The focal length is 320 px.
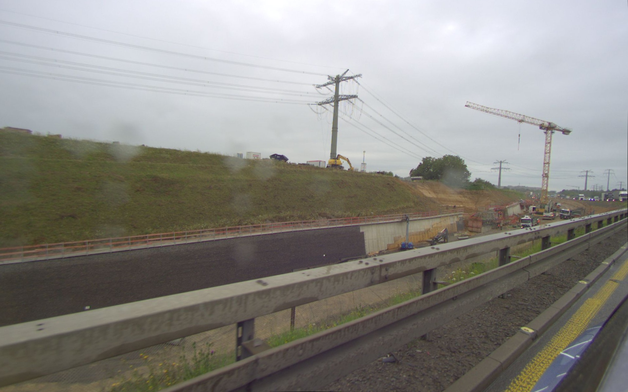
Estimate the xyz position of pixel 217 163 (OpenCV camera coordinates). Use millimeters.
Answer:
(-17449, -5189, 61565)

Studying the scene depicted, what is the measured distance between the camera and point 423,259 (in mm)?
46547

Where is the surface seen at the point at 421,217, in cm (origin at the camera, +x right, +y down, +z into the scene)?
(2482, 536, 7190)

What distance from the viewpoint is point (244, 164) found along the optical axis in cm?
6534

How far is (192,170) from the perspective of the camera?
53.2 m

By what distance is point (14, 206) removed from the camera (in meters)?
35.3

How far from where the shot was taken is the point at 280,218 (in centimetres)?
5137

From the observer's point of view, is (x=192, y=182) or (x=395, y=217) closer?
(x=192, y=182)

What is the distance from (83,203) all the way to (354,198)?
46925 mm

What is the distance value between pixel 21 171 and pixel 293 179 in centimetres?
4020

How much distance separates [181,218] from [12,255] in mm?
16868

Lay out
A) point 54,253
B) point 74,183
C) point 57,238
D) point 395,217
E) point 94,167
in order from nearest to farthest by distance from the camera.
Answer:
point 54,253, point 57,238, point 74,183, point 94,167, point 395,217

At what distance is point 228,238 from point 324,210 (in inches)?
854

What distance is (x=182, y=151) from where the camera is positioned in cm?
6023

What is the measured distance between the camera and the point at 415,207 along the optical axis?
78.9 m

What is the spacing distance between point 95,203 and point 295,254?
26689mm

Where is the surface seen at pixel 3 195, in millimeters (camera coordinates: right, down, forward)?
(-33906, 355, 35932)

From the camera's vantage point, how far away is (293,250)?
48051mm

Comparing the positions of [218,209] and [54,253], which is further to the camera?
[218,209]

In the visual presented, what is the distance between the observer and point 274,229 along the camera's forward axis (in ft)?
152

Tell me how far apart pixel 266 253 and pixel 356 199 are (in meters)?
29.0

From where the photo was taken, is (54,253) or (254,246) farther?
(254,246)

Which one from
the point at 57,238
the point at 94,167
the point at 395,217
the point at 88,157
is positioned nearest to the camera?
the point at 57,238
